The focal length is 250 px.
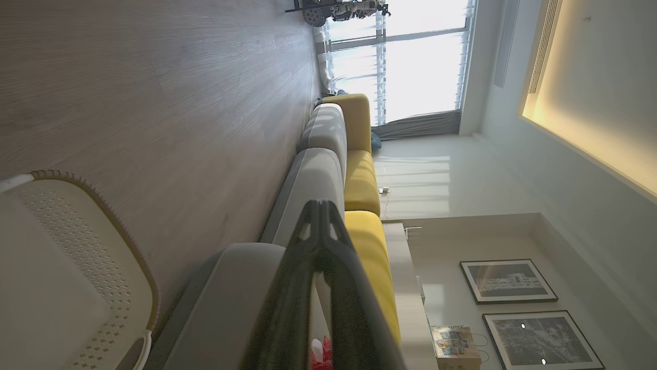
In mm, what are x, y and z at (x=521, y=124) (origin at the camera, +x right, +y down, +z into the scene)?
(2570, -700, 3255)

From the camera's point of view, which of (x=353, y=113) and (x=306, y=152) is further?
(x=353, y=113)

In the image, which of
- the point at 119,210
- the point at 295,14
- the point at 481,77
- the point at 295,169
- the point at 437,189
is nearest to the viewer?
the point at 119,210

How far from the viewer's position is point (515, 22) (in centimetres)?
321.0

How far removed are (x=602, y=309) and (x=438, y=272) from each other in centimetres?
134.3

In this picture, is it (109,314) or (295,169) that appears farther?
(295,169)

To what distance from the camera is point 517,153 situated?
10.950 feet

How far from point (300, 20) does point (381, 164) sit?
1.955 metres

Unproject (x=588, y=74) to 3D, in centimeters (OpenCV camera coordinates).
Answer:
(263.0, -103.3, 237.9)

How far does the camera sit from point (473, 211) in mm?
2547

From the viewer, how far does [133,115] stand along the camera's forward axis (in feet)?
1.846

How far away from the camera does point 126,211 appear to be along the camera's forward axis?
0.526m

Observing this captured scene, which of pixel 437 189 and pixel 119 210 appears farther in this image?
pixel 437 189

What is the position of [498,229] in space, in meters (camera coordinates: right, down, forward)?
(1.791, 0.552, 2.583)

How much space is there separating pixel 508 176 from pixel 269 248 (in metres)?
3.510

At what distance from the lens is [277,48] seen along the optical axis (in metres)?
1.706

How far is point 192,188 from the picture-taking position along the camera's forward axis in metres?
0.750

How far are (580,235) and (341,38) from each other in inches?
141.61

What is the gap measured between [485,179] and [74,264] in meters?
3.601

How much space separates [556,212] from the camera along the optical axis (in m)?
2.580

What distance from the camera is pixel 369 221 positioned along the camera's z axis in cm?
199.5

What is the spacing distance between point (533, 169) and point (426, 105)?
67.29 inches

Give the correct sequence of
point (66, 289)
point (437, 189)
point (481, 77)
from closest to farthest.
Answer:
point (66, 289)
point (437, 189)
point (481, 77)
